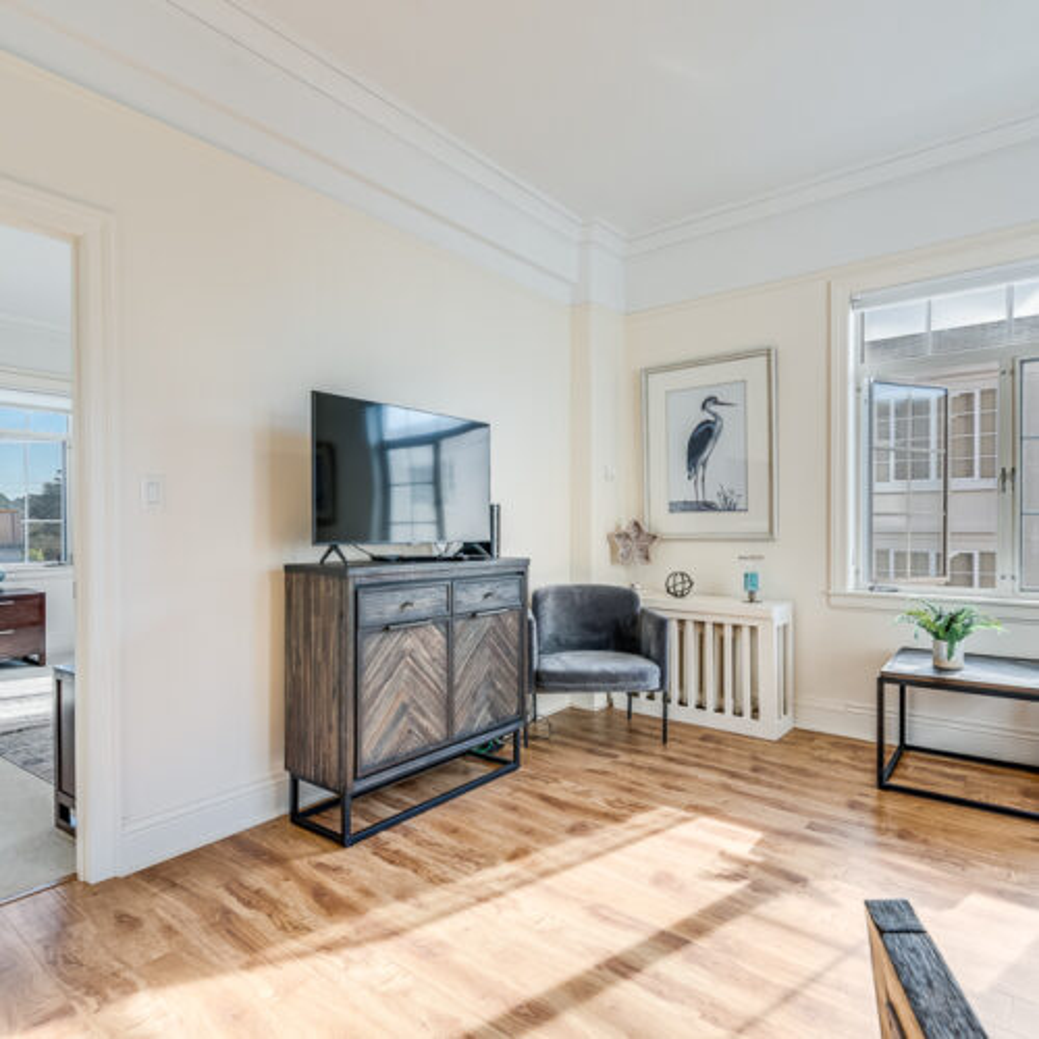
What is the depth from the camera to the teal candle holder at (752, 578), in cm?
378.9
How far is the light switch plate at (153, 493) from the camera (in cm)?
233.4
